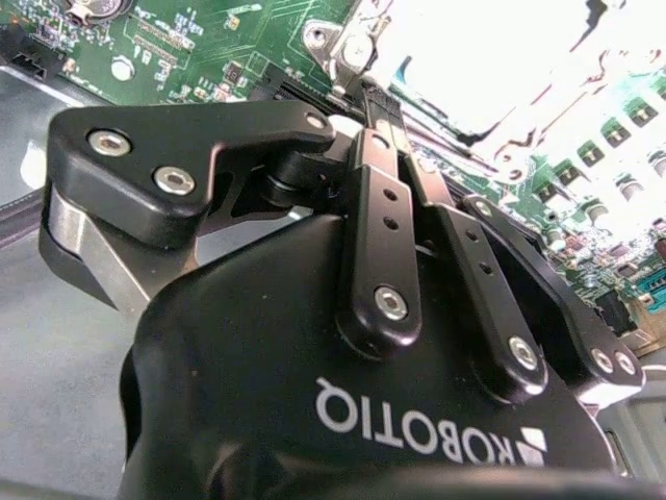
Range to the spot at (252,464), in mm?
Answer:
45
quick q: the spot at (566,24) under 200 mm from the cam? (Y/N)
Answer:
Y
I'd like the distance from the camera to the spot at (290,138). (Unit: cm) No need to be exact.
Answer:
10
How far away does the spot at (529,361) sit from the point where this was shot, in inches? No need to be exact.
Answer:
3
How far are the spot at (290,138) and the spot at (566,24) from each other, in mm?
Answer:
94
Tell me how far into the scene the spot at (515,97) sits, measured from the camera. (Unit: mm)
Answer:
139
